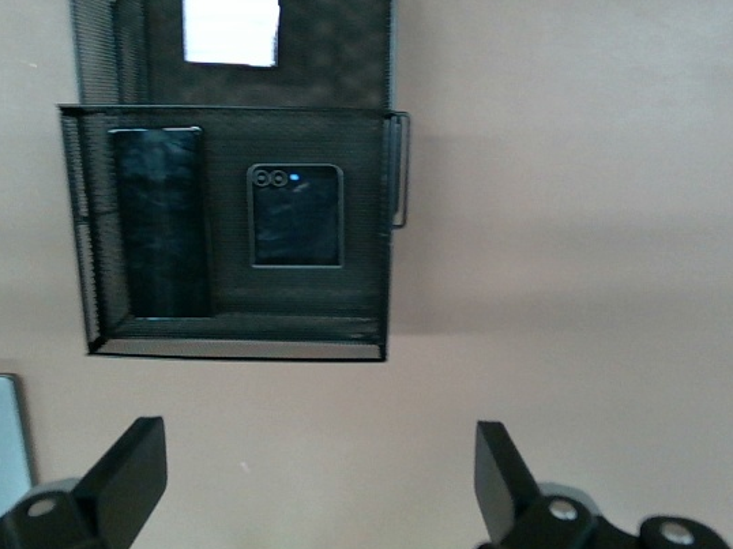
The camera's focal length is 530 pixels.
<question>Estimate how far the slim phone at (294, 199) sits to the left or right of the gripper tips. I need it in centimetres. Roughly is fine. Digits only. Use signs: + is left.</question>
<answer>4</answer>
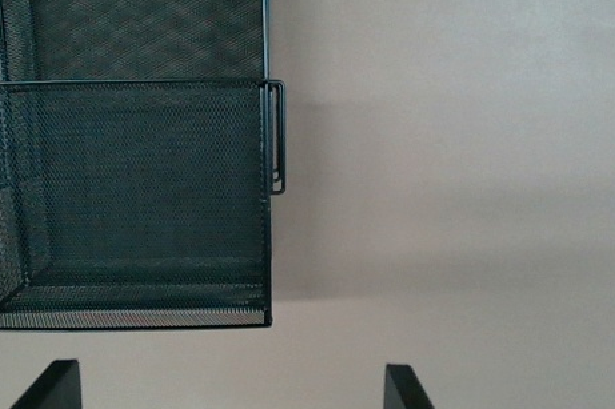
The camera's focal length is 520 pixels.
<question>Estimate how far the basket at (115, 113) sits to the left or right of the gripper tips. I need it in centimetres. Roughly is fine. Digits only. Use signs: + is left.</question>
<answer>15</answer>
